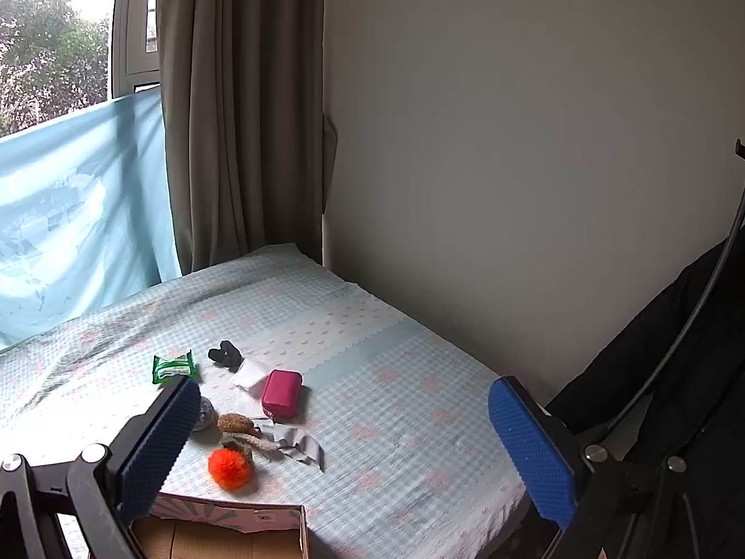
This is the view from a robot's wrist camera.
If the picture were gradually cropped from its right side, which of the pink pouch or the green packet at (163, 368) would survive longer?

The green packet

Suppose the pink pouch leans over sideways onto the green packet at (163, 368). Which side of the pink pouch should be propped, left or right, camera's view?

Left

